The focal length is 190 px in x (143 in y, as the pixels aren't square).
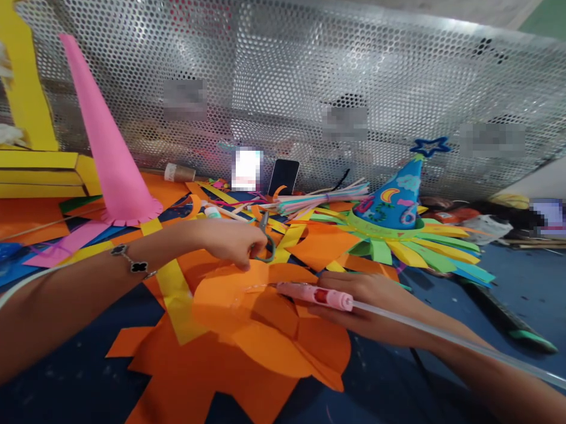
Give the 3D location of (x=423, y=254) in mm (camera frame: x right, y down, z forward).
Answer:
(252, 101, 377)

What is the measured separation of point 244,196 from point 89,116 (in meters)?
0.357

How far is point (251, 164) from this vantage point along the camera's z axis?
505 millimetres

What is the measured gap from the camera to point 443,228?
1.595 feet

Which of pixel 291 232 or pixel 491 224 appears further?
pixel 491 224

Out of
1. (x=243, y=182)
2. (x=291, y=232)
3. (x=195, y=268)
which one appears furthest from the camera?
(x=243, y=182)

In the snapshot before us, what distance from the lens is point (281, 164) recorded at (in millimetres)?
531

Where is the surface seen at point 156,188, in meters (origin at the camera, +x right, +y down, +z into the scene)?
(-0.340, -0.085, 0.463)

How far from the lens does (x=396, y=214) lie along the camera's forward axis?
40.6cm

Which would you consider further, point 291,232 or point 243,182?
point 243,182

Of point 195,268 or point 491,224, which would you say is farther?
point 491,224

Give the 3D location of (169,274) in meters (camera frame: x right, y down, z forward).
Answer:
(-0.178, 0.129, 0.275)

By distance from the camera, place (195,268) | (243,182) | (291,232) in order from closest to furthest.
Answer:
(195,268)
(291,232)
(243,182)

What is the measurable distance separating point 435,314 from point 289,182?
1.436 ft

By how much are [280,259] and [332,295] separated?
145mm

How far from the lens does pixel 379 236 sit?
42.2 cm

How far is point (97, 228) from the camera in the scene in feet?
1.038

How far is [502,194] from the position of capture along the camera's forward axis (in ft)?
2.190

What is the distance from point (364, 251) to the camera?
41.4cm

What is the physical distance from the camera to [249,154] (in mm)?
504

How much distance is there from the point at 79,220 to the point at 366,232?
0.588 meters

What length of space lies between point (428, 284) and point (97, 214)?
26.58 inches

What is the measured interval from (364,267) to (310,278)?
133 mm
